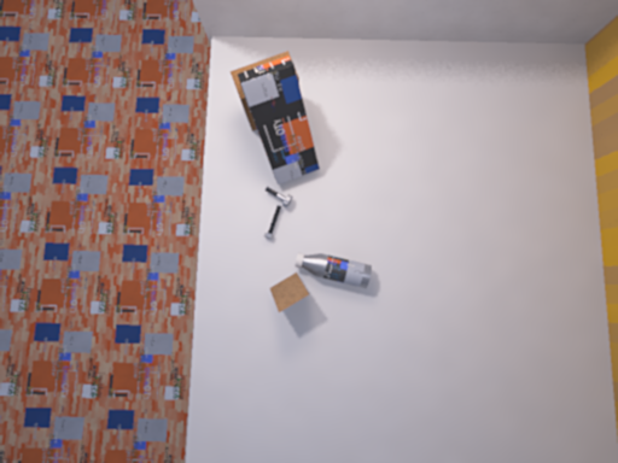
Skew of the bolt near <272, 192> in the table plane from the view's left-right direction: 31°
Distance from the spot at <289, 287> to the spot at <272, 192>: 20 cm
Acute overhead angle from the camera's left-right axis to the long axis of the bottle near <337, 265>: 13°
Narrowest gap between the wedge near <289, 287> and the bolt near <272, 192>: 14 cm
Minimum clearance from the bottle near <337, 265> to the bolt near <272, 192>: 10 cm
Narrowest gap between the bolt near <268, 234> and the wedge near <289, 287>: 8 cm
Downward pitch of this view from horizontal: 82°
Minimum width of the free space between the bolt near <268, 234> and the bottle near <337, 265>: 6 cm
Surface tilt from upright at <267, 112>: 35°
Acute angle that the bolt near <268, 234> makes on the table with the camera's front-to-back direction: 18°
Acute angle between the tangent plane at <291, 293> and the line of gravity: 31°
